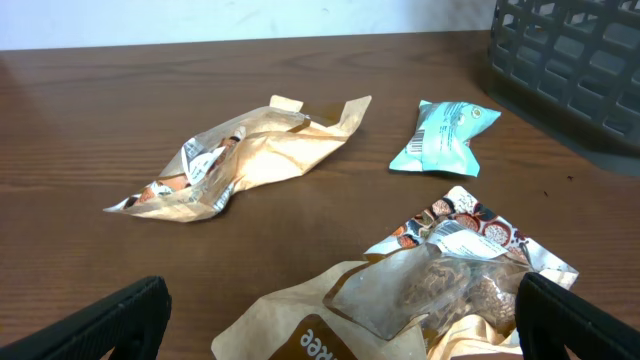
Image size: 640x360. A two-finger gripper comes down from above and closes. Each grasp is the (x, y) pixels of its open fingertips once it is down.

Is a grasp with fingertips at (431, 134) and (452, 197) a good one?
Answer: No

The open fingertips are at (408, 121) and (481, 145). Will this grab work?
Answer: Yes

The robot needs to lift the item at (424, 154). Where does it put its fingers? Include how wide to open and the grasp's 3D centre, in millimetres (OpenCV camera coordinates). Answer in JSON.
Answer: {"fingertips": [[404, 129], [476, 151]], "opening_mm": 74, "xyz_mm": [119, -41, 330]}

